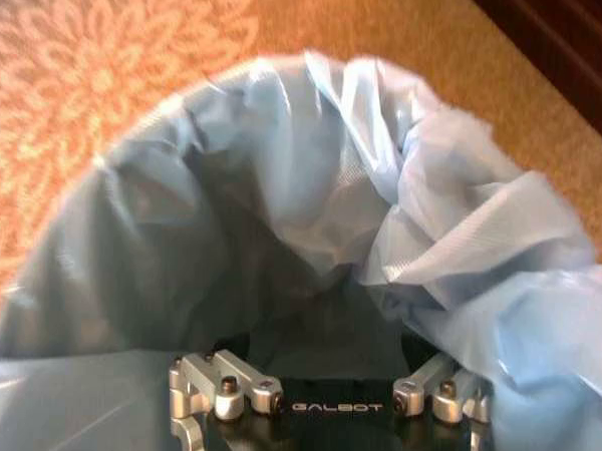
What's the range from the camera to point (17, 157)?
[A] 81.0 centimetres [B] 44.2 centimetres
B
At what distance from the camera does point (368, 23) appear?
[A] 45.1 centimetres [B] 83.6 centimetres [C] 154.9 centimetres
A
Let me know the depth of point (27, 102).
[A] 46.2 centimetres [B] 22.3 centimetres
A
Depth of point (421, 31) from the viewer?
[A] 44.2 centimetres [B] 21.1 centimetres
A
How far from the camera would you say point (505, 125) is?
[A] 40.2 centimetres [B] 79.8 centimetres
A
